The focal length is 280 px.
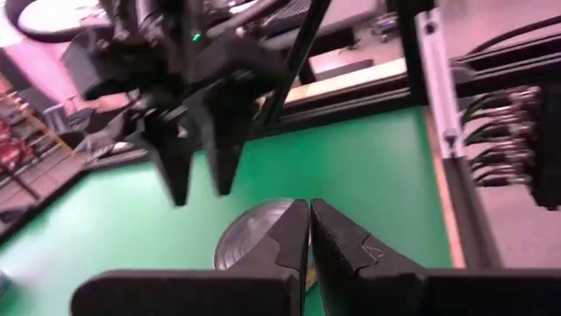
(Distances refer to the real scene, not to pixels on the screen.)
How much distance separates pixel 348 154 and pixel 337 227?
0.819ft

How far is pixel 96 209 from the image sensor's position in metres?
0.468

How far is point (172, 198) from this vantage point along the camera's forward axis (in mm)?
256

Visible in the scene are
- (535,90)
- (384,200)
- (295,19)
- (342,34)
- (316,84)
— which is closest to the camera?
(384,200)

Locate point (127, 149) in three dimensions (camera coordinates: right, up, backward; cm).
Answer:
(-35.2, 2.5, -63.9)

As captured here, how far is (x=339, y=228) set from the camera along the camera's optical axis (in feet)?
0.257

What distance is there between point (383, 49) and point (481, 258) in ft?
10.926

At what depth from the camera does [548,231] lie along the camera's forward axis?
94.7 cm

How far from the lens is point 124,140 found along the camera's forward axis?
0.265 metres

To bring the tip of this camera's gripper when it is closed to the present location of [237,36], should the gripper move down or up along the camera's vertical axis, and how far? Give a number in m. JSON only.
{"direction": "up", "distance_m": 0.100}

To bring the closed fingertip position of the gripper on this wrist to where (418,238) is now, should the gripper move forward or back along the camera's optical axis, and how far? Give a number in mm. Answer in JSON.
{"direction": "forward", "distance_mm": 94}

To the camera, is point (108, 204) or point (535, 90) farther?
point (108, 204)

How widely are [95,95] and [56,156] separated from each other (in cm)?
538.3

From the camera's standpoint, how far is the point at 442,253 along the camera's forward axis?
188 mm

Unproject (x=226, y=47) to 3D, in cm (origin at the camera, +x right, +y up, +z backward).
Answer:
(-3.5, 6.9, -17.5)

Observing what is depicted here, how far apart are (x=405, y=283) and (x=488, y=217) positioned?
0.206 m

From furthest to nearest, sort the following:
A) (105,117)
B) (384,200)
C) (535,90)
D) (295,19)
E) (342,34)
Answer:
(105,117) → (295,19) → (342,34) → (535,90) → (384,200)

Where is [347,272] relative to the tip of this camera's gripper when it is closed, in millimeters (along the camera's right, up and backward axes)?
(4, -6, 47)

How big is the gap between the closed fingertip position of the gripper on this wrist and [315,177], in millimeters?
201

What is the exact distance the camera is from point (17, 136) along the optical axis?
4168 mm

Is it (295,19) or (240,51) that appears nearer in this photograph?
(240,51)

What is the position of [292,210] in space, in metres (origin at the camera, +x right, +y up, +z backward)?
(0.003, -0.016, -0.093)

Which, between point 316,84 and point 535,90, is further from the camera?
point 316,84

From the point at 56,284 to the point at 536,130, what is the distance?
0.592 meters

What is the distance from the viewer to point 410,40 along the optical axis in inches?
12.01

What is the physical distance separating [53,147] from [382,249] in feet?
19.052

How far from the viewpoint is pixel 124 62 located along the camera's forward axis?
0.651 ft
